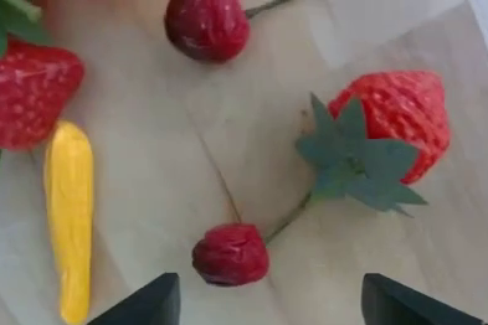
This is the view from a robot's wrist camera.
Query: Relative to the photo, should the dimpled strawberry near <384, 118> be pushed down or up so it arrives at the small dark red berry?
Result: down
Query: is the dimpled strawberry near <384, 118> left or right of the small dark red berry in this picture?
Result: right
Query: I'm curious, is the small dark red berry narrower than 0.94 cm? Reply YES or NO.
Result: NO
